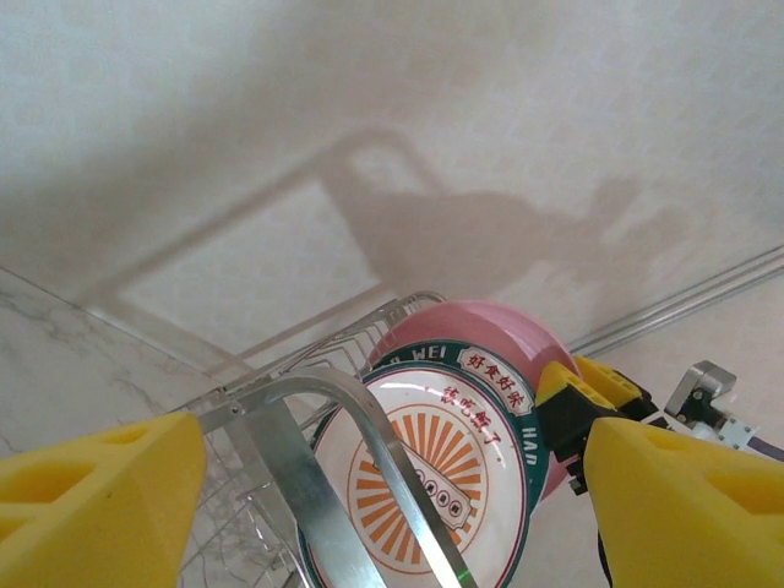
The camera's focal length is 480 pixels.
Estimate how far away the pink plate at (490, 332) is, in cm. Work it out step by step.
Physical size: about 14.5 cm
Edges: (395, 326), (568, 354)
Size in pixels = sqrt((568 - 395)^2 + (354 - 326)^2) = 175 px
Depth = focal length * physical size / size in pixels = 480 * 14.5 / 175 = 39.8 cm
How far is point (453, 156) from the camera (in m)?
0.537
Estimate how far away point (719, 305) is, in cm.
85.1
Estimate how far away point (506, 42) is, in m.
0.449
